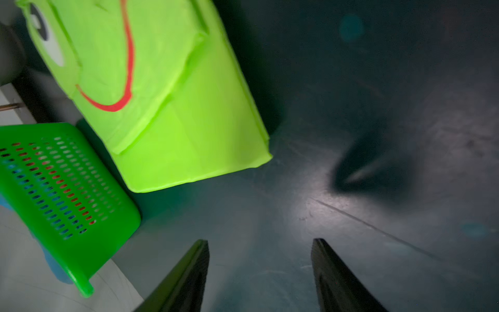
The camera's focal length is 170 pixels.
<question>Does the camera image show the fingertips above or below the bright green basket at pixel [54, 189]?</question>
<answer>below</answer>
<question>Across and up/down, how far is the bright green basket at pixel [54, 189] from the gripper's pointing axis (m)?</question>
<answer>0.256 left, 0.051 down</answer>
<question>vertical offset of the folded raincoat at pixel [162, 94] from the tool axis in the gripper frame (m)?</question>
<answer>0.067 up</answer>
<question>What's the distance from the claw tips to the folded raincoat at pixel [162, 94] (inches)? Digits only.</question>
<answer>4.5</answer>
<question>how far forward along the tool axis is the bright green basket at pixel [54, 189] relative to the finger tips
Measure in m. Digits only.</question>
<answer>0.117</answer>
